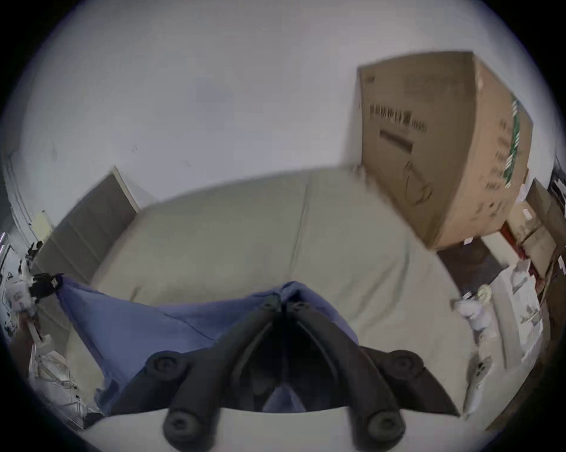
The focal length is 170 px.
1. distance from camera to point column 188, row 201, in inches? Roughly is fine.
32 inches.
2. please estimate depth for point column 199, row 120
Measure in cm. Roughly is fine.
65 centimetres.
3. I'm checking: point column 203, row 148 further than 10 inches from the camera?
Yep.
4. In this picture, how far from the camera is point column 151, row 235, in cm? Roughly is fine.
64 centimetres.
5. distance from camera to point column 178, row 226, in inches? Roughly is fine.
25 inches.
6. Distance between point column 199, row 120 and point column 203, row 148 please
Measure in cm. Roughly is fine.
15 centimetres.
